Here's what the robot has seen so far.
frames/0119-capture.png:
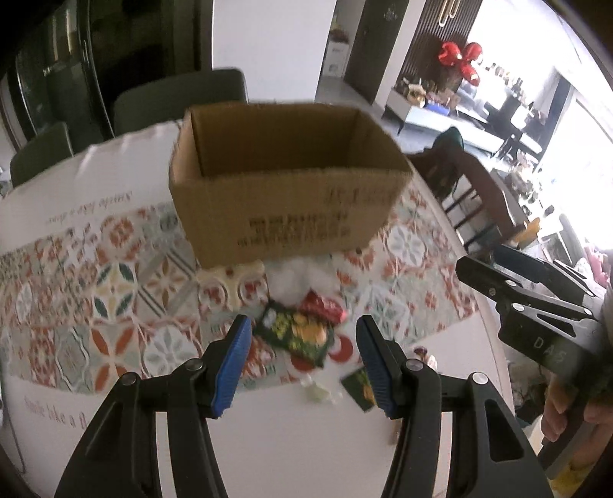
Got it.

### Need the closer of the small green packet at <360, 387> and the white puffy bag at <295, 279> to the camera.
small green packet

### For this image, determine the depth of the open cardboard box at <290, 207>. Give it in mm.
213

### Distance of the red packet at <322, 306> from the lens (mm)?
269

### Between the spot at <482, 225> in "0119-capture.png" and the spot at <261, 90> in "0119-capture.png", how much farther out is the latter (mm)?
549

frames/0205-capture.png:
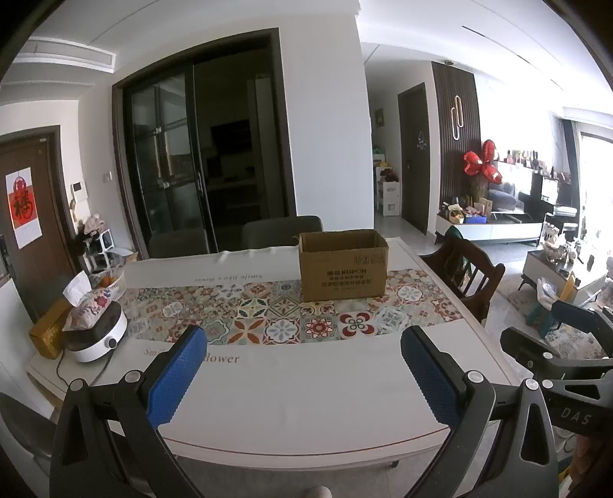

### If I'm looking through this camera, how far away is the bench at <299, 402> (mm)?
367

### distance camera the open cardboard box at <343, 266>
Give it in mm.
590

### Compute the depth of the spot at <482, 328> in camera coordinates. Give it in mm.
441

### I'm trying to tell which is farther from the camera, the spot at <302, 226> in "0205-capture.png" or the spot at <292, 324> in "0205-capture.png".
spot at <302, 226> in "0205-capture.png"

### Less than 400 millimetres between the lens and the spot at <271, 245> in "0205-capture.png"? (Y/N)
N

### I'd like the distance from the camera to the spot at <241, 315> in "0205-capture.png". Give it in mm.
617

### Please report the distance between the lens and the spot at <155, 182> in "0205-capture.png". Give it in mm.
1697

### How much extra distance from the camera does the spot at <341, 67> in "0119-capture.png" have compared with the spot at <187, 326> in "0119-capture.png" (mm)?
2248

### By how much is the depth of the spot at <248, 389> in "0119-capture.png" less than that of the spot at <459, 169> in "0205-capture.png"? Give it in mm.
1991

